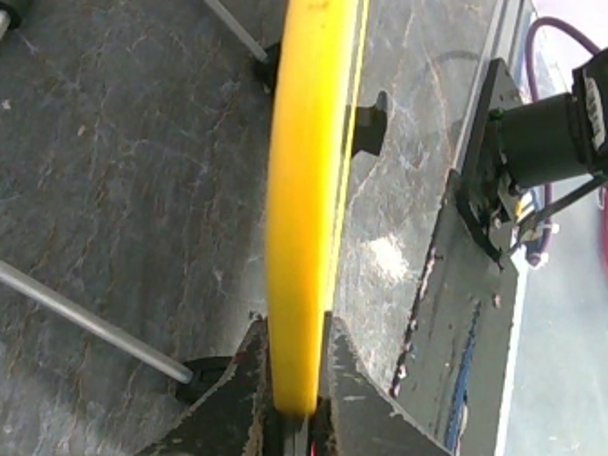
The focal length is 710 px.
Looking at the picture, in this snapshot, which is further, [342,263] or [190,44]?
[342,263]

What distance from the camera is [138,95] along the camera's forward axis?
0.825 feet

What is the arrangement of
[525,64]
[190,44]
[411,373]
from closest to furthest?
[190,44] < [411,373] < [525,64]

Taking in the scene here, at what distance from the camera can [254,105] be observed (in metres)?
0.307

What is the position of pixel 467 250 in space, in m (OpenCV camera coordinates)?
(0.108, 0.015, 0.468)

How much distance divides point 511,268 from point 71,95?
386 millimetres

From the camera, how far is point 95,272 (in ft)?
0.718

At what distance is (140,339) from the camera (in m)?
0.229

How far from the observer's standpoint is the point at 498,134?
1.697 ft

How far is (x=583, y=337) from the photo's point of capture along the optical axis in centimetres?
66.3

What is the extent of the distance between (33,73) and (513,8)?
1.948 feet

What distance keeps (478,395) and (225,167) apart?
0.241 metres

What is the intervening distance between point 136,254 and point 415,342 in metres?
0.197

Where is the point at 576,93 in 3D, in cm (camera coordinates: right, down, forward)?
(18.7, -9.3, 48.7)

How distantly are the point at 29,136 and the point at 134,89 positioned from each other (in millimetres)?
50

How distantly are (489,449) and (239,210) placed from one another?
0.245m

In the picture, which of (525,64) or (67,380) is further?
(525,64)

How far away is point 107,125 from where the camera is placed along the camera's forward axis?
236 mm

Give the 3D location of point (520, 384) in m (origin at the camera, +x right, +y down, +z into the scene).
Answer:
(0.154, 0.112, 0.501)

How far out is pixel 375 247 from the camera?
1.218 feet

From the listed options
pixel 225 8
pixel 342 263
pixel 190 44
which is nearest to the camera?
pixel 190 44

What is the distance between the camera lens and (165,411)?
0.753 ft

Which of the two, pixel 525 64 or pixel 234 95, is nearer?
pixel 234 95
